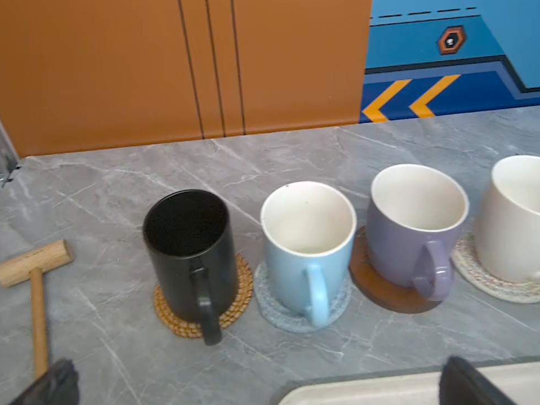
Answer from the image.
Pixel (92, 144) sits 632 mm from the camera.
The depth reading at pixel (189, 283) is 337 mm.
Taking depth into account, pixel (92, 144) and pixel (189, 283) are 411 mm apart.
